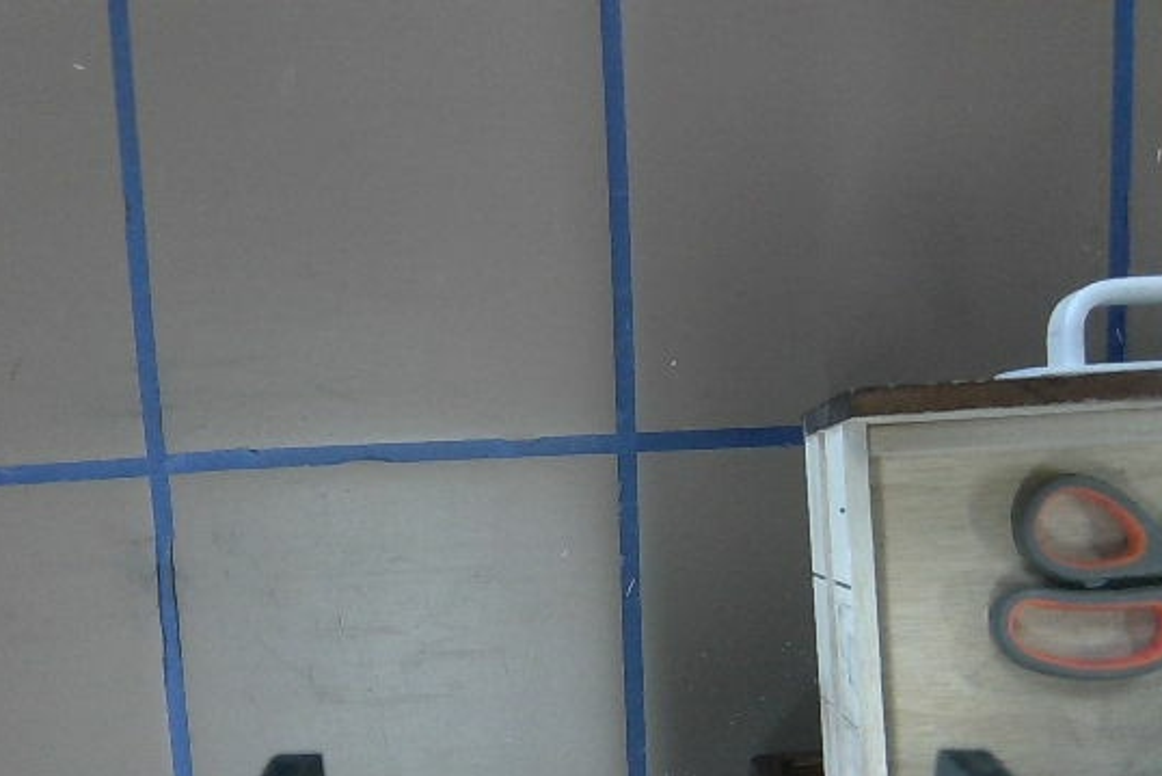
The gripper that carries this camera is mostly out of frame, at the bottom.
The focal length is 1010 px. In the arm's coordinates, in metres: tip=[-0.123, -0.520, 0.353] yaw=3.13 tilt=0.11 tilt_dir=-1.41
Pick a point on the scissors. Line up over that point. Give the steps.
Scissors: at (1147, 584)
Where the gripper would land: (609, 522)
Error right in the image ≈ 0.201 m
Error up in the image ≈ -0.013 m
Image right, in the arm's axes = (cos(yaw), sin(yaw)) = (cos(3.13), sin(3.13)) = (-1.000, 0.012)
Image up, in the arm's axes = (-sin(yaw), cos(yaw)) = (-0.012, -1.000)
Move = error right × image right + error up × image up = 0.201 × (-1.000, 0.012) + (-0.013) × (-0.012, -1.000) = (-0.201, 0.015) m
Target = tip + move = (-0.123, -0.520) + (-0.201, 0.015) = (-0.324, -0.505) m
Distance to move = √((-0.201)² + 0.015²) = 0.202 m
Lined up before the move (within 0.02 m)? 0.202 ≥ 0.02, so no
